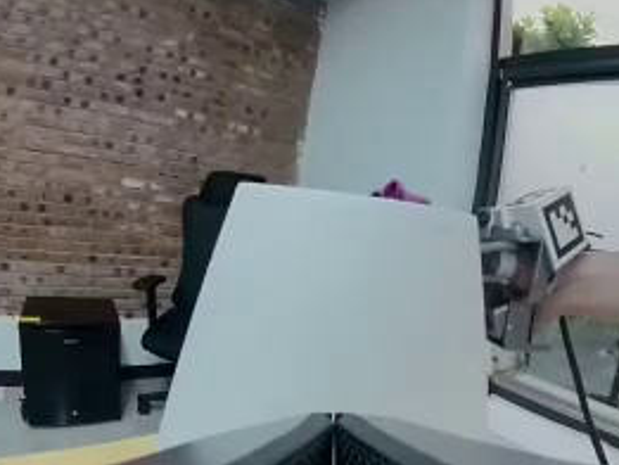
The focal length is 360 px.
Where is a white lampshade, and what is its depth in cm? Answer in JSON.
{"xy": [333, 307], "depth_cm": 16.9}
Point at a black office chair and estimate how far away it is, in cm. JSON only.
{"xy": [195, 266], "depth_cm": 164.7}
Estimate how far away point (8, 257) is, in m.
1.359
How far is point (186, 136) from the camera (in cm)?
181.8
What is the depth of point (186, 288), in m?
1.641
